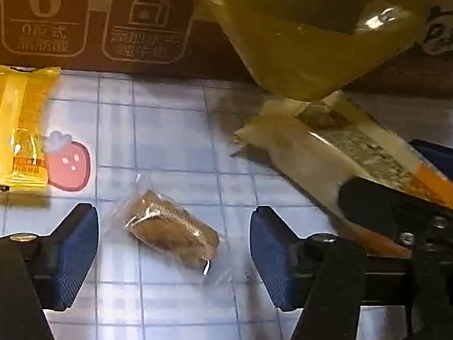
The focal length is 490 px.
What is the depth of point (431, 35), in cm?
23.7
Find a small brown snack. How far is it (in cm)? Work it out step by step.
Location: (170, 230)
Edges: (128, 206), (216, 254)
Apparent size = √((216 − 128)² + (254 − 206)²) = 100 px
Physical size ≈ 3.9 cm
Distance from the camera = focal length × physical size / apparent size = 490 × 3.9 / 100 = 19.1 cm
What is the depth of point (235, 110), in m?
0.241
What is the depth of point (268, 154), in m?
0.225
